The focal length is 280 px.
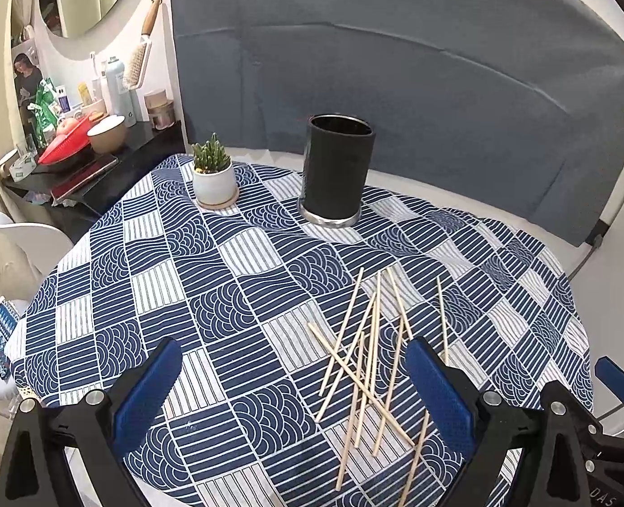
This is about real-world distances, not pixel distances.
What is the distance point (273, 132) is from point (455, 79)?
1.384ft

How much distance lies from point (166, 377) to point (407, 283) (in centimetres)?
37.3

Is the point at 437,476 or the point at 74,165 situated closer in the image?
the point at 437,476

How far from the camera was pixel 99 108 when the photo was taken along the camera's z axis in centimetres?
54.7

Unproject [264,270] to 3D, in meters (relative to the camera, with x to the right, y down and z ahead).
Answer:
(-0.067, 0.024, 0.389)

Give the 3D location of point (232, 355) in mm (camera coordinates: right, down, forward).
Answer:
(-91, 117, 296)

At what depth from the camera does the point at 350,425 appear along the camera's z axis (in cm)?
24.9

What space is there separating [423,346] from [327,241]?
1.140ft

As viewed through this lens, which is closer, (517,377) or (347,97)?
(517,377)

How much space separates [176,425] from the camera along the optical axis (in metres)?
0.23

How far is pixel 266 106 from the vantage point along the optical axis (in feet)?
1.81

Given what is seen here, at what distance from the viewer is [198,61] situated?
1.611 ft

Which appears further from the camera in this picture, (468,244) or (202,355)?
(468,244)

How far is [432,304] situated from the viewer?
1.241 ft

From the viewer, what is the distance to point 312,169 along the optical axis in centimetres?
41.7

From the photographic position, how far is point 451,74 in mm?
406

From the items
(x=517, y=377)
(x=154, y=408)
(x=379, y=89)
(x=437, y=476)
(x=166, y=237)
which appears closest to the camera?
(x=154, y=408)

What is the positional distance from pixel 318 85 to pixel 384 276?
401 millimetres

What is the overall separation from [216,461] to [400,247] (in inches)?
16.06

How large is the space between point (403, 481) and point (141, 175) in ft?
2.40

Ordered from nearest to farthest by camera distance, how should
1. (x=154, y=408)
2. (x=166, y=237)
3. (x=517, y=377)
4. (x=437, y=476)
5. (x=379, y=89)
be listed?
(x=154, y=408) < (x=437, y=476) < (x=517, y=377) < (x=166, y=237) < (x=379, y=89)

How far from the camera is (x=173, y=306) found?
329 mm

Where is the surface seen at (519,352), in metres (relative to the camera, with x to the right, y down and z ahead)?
(0.328, 0.149, 0.322)
